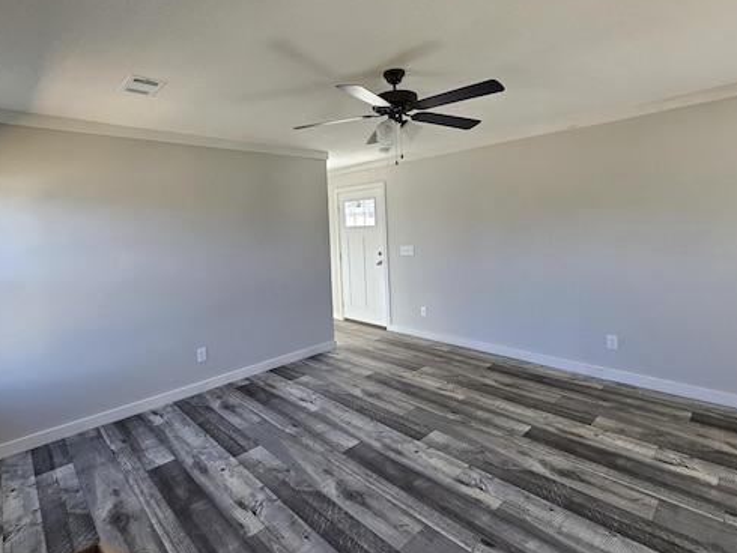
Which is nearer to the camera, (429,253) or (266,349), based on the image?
(266,349)

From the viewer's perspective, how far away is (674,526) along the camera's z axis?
2.10 metres

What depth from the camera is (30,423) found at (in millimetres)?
2824

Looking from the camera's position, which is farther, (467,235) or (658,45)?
(467,235)

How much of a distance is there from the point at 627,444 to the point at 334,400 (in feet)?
6.93

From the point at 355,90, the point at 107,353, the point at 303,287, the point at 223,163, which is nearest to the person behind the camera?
the point at 355,90

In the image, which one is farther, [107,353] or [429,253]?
[429,253]

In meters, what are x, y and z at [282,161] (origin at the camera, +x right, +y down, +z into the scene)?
(-0.95, -1.26, 4.21)

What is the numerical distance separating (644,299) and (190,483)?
3719 mm

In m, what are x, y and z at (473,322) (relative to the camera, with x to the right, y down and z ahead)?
(1.19, 0.51, 4.74)

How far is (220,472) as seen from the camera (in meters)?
2.54

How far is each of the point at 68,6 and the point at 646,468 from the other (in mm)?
3767

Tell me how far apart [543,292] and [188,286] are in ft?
11.3

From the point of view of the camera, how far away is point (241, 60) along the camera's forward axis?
207 cm

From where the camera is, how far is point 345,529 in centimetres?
208

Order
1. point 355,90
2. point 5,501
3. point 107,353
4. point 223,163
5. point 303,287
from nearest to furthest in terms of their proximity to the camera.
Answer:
point 355,90 < point 5,501 < point 107,353 < point 223,163 < point 303,287

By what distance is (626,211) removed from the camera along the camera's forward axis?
11.6 ft

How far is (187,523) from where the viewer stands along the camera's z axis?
212 cm

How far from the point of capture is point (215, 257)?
374 cm

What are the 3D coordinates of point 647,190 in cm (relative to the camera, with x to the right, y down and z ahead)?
(231, -74, 339)

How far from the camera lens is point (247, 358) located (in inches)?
161

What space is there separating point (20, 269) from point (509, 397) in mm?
3859

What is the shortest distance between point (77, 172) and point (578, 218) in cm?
428
